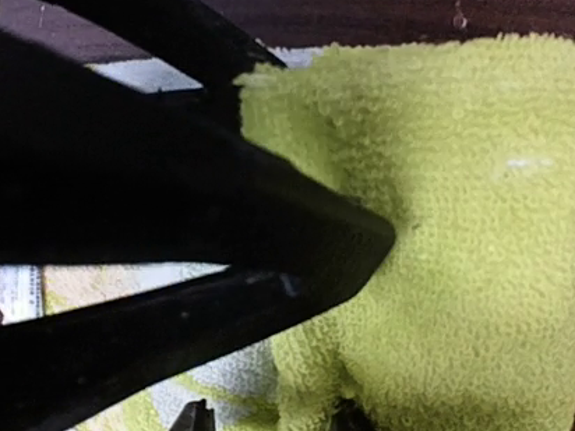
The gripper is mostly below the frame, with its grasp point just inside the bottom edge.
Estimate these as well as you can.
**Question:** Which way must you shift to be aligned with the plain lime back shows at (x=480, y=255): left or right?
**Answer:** I'm going with right.

